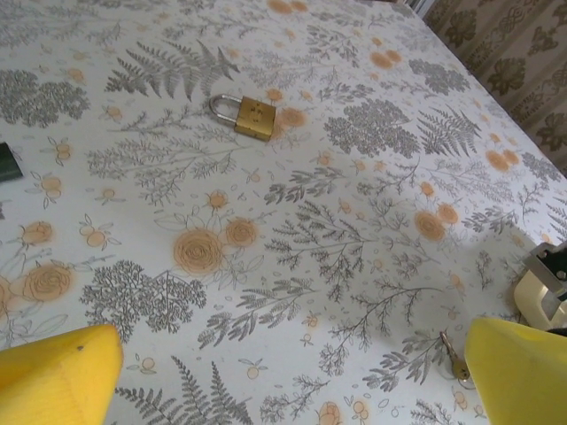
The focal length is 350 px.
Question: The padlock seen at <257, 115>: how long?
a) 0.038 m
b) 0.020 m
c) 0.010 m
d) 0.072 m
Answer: d

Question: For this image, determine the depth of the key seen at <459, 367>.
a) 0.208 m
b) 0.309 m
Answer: b

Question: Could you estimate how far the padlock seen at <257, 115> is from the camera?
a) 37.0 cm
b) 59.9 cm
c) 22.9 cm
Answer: a

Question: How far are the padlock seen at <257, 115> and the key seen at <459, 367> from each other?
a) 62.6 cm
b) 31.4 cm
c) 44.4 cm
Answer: b

